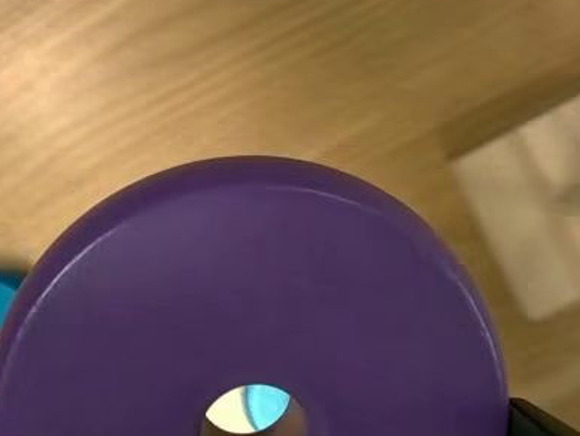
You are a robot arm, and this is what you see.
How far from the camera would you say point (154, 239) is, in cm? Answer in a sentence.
The distance between the lens and point (154, 239) is 7.3 cm.
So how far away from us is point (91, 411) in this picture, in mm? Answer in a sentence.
The depth of point (91, 411) is 75 mm.
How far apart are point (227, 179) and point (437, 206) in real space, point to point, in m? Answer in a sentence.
Going straight from point (227, 179) to point (437, 206) covers 0.231 m.
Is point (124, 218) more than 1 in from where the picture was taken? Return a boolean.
true
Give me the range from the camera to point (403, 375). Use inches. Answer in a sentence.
From where the picture was taken, point (403, 375) is about 3.1 in away.
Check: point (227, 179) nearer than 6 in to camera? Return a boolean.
true
